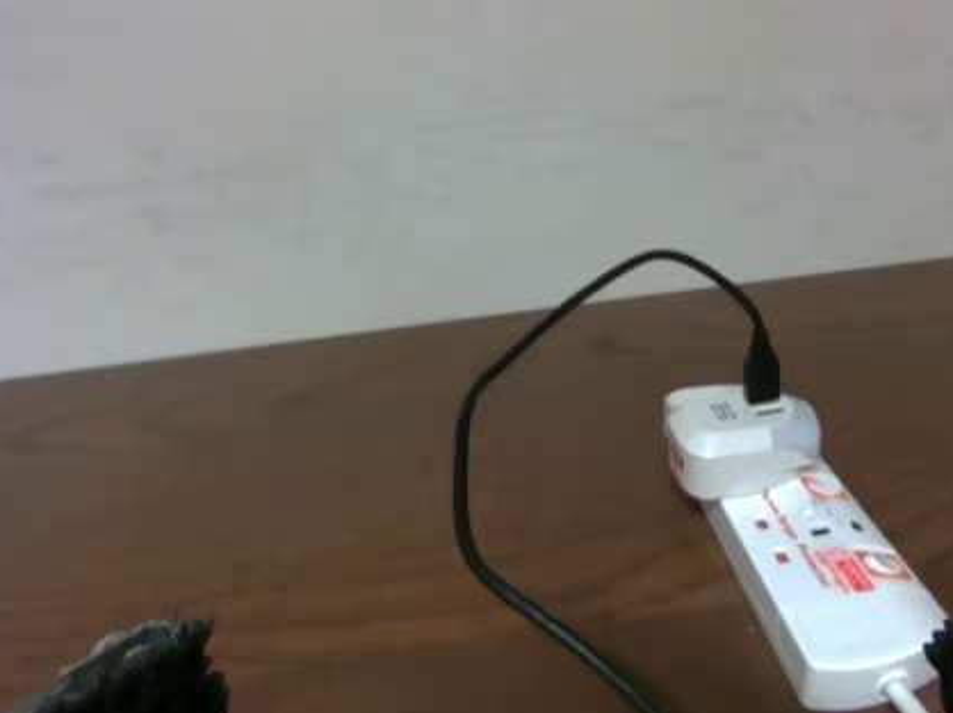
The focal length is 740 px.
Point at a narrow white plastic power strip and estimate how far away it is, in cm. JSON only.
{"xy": [846, 607], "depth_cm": 28.6}
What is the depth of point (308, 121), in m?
0.530
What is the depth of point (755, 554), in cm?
31.8
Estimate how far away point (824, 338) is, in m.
0.538
